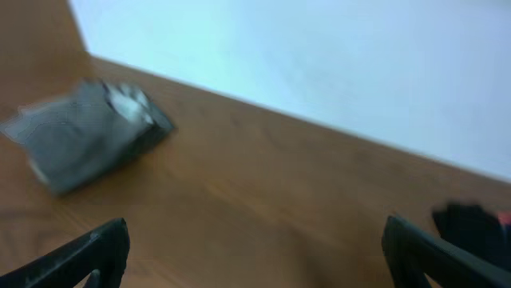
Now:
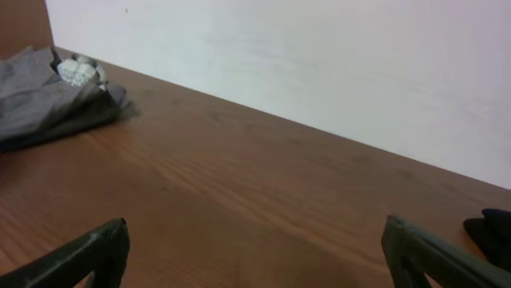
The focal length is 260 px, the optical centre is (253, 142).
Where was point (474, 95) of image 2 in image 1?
[457, 105]
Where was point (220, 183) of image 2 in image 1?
[248, 193]
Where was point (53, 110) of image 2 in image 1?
[122, 147]
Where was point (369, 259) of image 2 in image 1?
[354, 248]
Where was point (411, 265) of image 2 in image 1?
on the gripper
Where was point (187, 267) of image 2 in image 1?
[234, 260]
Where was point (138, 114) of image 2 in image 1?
[176, 128]
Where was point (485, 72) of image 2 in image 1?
[466, 87]
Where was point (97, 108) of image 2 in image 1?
[149, 136]
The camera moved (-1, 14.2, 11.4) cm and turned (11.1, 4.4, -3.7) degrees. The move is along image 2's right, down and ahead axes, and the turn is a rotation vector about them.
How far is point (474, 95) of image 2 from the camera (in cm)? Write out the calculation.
Match in image 1: (457, 105)
Lens distortion: small
Corrected for the turn = (457, 105) rotated by (-11.1, -4.4, 3.7) degrees = (426, 168)
Shift in y = 168 - 95 = 73 px
Pixels from centre = 168 - 142 = 26 px
Depth = (focal length · move down - pixels from centre · move ahead) / shift = (260 · 14.2 - 26 · 11.4) / 73 = (3692 - 296.4) / 73 = 3395.6 / 73 = 46.5 cm
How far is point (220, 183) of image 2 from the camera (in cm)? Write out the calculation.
Match in image 1: (248, 193)
Lens distortion: small
Corrected for the turn = (248, 193) rotated by (-11.1, -4.4, 3.7) degrees = (222, 247)
Shift in y = 247 - 183 = 64 px
Pixels from centre = 247 - 142 = 105 px
Depth = (focal length · move down - pixels from centre · move ahead) / shift = (260 · 14.2 - 105 · 11.4) / 64 = (3692 - 1197) / 64 = 2495 / 64 = 39.0 cm
